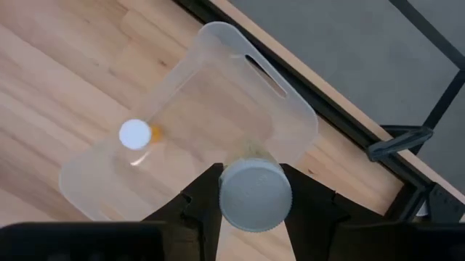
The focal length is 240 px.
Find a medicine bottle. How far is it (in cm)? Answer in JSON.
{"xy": [255, 194], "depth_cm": 8.2}
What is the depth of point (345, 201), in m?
0.068
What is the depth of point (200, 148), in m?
0.282
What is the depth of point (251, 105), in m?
0.290
